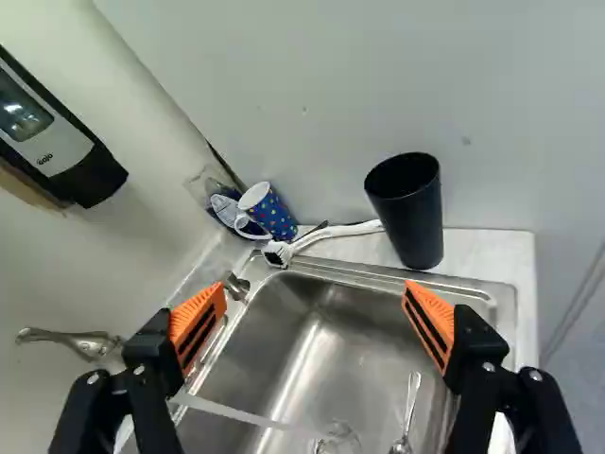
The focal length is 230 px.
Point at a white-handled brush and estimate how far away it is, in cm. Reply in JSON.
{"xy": [330, 234], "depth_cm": 50.3}
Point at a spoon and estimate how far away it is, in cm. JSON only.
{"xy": [408, 416], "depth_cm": 41.8}
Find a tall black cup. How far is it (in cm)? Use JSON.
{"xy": [408, 213], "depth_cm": 27.0}
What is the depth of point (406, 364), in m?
0.47
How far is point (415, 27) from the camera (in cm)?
21.2
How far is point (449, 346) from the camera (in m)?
0.12
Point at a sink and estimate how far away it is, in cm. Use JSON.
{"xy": [320, 349], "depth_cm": 57.1}
